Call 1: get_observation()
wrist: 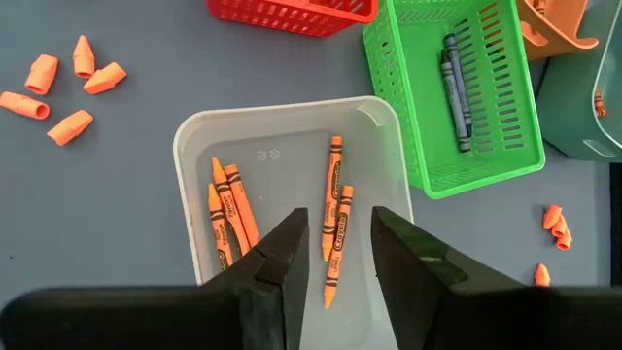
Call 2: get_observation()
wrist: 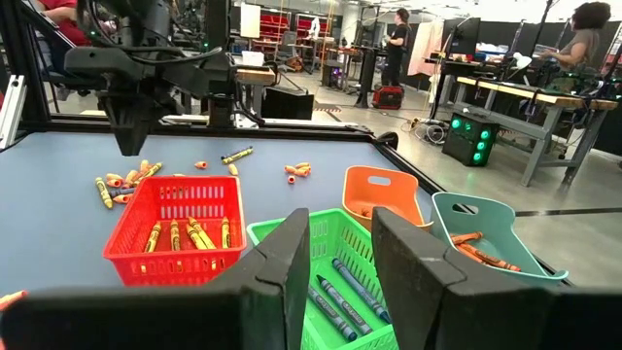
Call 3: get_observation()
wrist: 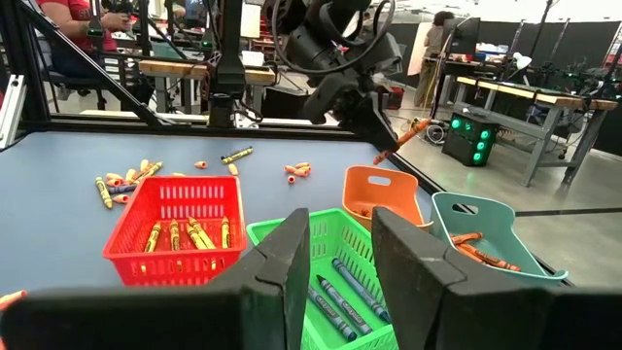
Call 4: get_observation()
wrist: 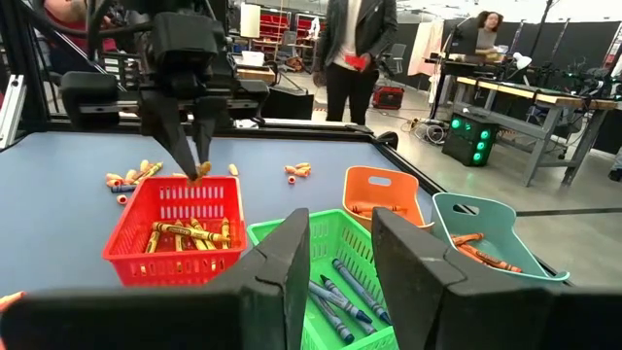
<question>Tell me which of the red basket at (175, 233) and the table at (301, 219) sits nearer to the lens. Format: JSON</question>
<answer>{"estimate": "table"}</answer>
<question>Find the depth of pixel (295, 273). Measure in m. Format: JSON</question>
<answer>{"estimate_m": 0.071}</answer>
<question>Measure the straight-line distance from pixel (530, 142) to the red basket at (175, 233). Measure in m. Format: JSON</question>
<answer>{"estimate_m": 4.510}</answer>
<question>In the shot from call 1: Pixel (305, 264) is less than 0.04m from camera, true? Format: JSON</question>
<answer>{"estimate": false}</answer>
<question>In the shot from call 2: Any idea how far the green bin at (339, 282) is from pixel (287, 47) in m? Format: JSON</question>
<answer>{"estimate_m": 4.912}</answer>
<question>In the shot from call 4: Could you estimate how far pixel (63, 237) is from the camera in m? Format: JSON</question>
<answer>{"estimate_m": 0.345}</answer>
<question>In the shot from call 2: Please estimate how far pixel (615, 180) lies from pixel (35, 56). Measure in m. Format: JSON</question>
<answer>{"estimate_m": 5.212}</answer>
